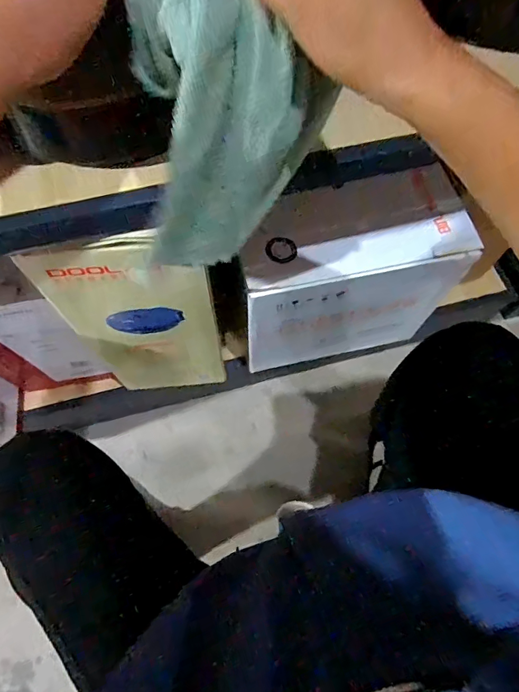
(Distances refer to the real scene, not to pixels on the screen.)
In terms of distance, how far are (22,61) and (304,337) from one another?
54.8 centimetres

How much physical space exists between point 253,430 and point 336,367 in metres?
0.238

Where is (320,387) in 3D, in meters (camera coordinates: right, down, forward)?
(0.136, 0.094, 0.942)

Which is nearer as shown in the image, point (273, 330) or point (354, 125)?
point (354, 125)

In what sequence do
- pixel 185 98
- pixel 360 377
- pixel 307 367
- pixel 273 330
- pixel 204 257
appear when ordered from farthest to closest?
pixel 360 377 > pixel 307 367 > pixel 273 330 > pixel 204 257 > pixel 185 98

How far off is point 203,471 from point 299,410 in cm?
25.6

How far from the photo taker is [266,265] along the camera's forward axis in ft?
1.855

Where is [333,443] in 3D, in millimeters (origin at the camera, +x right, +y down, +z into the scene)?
(162, 214, 920)

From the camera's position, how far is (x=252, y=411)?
0.969 metres

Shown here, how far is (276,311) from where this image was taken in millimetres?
606

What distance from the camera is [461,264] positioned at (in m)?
0.620

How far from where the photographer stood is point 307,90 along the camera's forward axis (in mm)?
268

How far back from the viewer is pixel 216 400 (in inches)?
37.91

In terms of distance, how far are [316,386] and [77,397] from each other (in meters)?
0.497

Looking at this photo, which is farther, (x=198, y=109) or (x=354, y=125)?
(x=354, y=125)

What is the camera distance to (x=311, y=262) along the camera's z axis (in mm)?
569

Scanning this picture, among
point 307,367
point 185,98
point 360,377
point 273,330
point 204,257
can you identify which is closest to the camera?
point 185,98

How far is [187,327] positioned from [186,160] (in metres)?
0.401

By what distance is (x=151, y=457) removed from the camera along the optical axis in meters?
0.906

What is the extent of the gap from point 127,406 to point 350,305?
521mm

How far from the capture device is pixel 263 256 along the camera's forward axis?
0.571 metres

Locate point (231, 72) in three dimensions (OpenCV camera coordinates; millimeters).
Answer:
(-16, -157, 242)

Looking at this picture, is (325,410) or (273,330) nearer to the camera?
(273,330)
